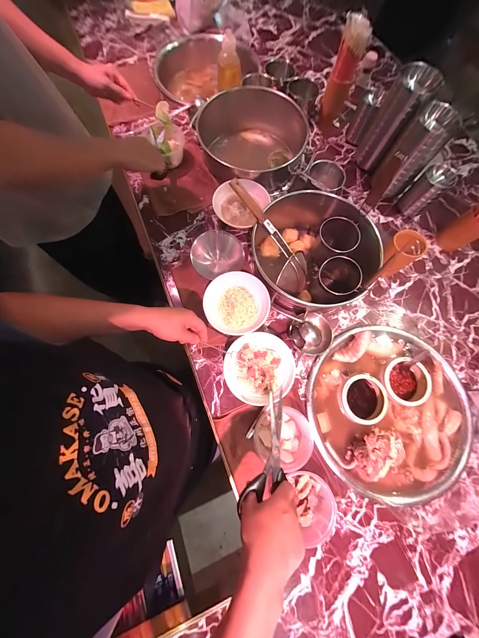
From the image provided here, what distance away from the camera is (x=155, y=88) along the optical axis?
81.2 centimetres

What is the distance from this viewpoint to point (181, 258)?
0.680 meters

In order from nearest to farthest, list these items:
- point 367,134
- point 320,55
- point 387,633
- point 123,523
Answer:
point 123,523, point 387,633, point 367,134, point 320,55

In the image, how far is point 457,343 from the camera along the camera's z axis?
65.5cm

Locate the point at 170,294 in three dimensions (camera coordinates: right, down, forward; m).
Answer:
(-0.209, -0.075, 0.670)

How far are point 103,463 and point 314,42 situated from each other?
5.966ft

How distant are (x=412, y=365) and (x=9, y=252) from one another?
2132mm

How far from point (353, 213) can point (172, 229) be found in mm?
560

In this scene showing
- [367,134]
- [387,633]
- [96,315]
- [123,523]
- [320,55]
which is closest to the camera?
[123,523]

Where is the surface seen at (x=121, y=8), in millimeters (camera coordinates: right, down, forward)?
(-408, -1072, 764)

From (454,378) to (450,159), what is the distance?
2.756 ft

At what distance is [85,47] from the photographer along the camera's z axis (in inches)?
30.66

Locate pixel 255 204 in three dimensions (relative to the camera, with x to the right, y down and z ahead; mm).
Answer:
(43, -309, 597)

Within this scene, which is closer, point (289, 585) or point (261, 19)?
point (289, 585)

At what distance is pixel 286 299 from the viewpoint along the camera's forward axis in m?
0.624

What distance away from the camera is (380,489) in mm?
553

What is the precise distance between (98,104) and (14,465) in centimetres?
89.6

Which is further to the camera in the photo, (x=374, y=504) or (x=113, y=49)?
(x=113, y=49)

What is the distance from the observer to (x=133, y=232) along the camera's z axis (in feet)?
4.163

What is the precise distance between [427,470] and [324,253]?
0.651m

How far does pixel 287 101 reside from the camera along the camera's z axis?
2.342ft

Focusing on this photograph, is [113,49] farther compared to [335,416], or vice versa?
[113,49]

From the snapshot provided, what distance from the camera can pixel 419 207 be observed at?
2.388 feet
